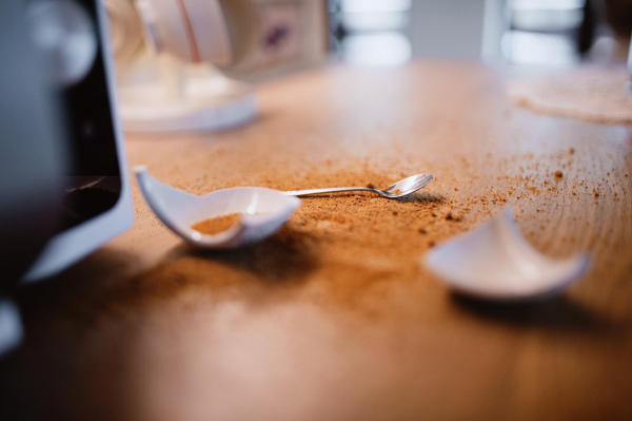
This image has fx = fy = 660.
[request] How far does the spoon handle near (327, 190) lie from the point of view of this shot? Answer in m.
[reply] 0.428 metres or so.
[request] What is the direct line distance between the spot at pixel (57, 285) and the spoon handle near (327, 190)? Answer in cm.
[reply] It comes to 17.6 centimetres.
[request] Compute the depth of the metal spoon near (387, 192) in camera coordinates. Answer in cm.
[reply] That's 42.9 centimetres.
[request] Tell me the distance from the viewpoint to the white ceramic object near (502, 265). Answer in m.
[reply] It's 0.304 metres away.
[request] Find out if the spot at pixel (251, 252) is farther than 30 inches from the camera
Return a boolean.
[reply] False
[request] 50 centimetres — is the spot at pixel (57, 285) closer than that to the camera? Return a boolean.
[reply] True
